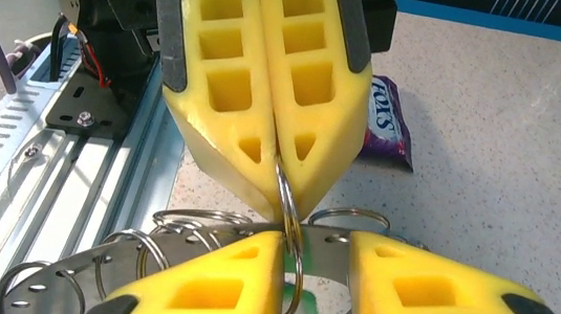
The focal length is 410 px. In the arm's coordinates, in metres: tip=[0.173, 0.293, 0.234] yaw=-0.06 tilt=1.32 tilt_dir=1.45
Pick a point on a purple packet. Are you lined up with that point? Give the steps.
Purple packet: pixel (387, 135)
Spot straight below the gripper: (307, 272)
Error right in the image ≈ 0.120 m
Error up in the image ≈ 0.244 m
Image right, in the arm's axes = (cos(yaw), sin(yaw)) = (cos(-0.06), sin(-0.06)) = (0.998, -0.060)
Image up, in the arm's axes = (-sin(yaw), cos(yaw)) = (0.060, 0.998)
Move = error right * image right + error up * image up = 0.120 * (0.998, -0.060) + 0.244 * (0.060, 0.998) = (0.134, 0.236) m
Target = tip + move = (0.173, 0.293) + (0.134, 0.236) = (0.307, 0.529) m
Distance to move = sqrt(0.134^2 + 0.236^2) = 0.271 m
Lined up (within 0.02 m)? 0.271 >= 0.02, so no
